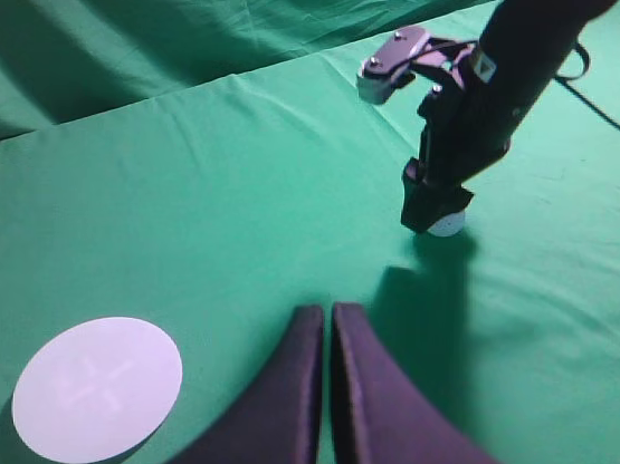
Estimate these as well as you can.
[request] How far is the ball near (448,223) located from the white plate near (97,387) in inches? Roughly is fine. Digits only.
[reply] 12
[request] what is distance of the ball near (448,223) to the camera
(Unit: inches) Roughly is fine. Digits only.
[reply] 19
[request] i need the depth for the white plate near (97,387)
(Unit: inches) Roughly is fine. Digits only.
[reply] 16
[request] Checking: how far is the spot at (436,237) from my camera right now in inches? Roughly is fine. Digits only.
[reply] 20
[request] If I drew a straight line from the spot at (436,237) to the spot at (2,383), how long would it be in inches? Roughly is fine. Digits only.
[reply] 15
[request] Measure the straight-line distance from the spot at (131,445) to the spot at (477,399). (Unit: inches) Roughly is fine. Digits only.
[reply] 9
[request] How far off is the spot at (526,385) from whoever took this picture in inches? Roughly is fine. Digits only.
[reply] 15
